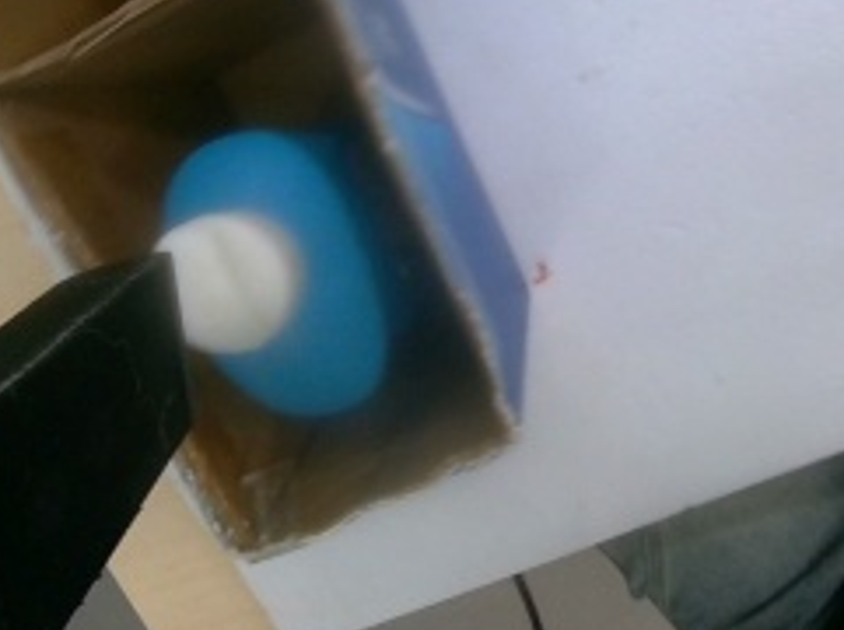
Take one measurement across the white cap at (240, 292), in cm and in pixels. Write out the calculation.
Actual span ≈ 3.2 cm
Edge pixels: (216, 216), (258, 346)
Span in pixels = sqrt((258 - 216)^2 + (346 - 216)^2) = 137 px
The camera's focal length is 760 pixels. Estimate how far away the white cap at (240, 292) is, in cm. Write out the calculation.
Distance = focal length * actual span / span in pixels = 760 * 3.2 / 137 = 17.8 cm
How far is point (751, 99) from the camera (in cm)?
34.1
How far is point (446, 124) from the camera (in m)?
0.33
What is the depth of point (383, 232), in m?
0.22
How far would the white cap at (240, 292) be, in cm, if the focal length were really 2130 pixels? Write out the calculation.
Distance = focal length * actual span / span in pixels = 2130 * 3.2 / 137 = 49.8 cm
